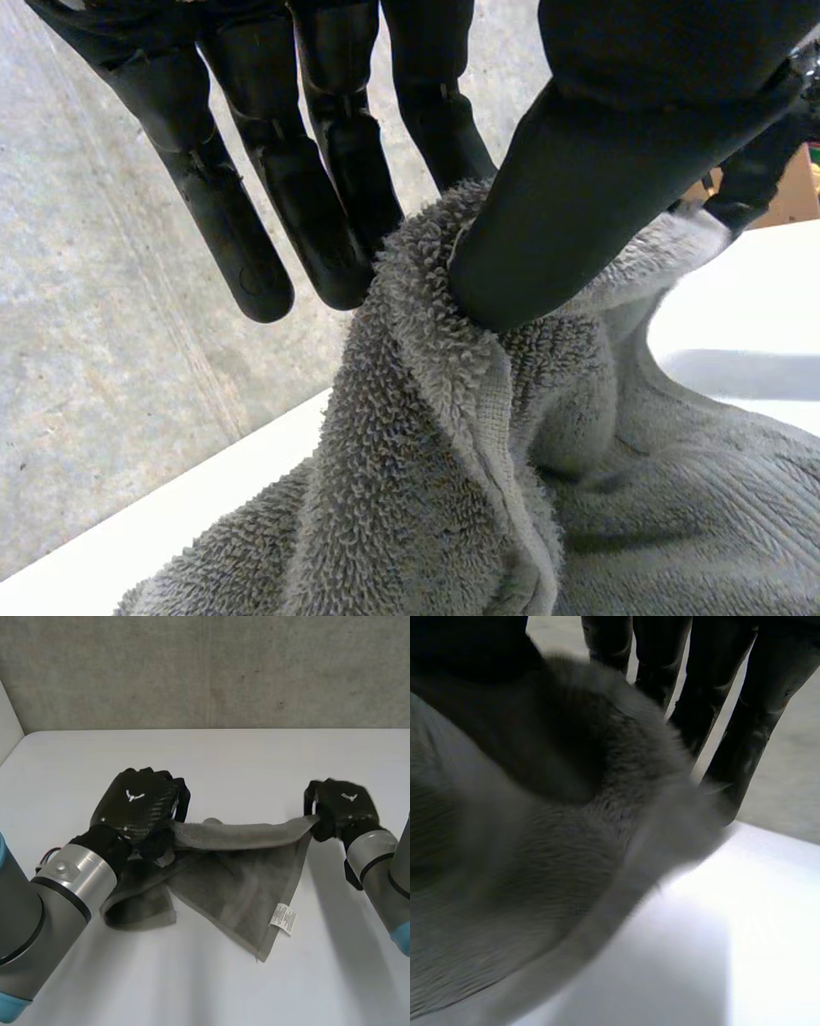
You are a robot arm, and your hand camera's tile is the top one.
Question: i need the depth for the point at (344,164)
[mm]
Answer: 142 mm.

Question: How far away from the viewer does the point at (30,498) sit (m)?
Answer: 0.545 m.

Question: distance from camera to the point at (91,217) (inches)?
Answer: 23.2 in.

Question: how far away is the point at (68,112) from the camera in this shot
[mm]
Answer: 581 mm.

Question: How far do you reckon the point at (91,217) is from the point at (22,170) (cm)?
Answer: 7.9 cm.

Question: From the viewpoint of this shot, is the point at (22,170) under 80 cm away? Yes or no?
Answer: Yes.

